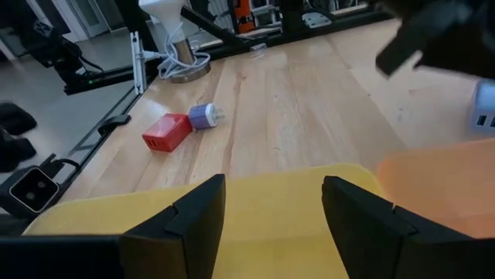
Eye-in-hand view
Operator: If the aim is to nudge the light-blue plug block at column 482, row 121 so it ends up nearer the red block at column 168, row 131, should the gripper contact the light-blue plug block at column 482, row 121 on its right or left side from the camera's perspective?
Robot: right
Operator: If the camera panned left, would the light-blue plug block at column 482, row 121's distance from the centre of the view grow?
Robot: yes
